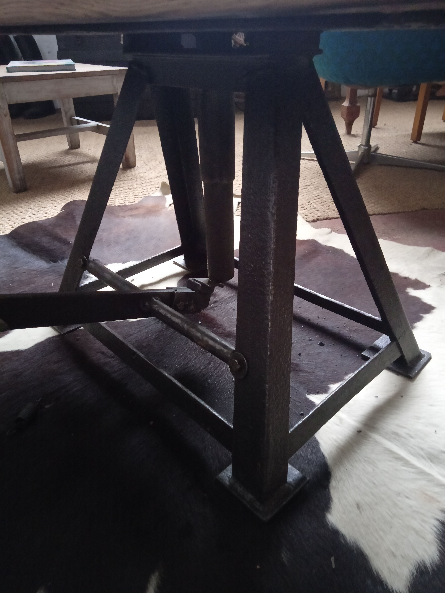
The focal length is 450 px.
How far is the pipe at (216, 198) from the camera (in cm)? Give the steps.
Endpoints: (215, 90), (220, 281)
Real size: about 32.3 cm
Size in pixels = sqrt((220 - 215)^2 + (281 - 90)^2) = 191 px
Distance from the camera = focal length * real size / size in pixels = 450 * 32.3 / 191 = 76.1 cm
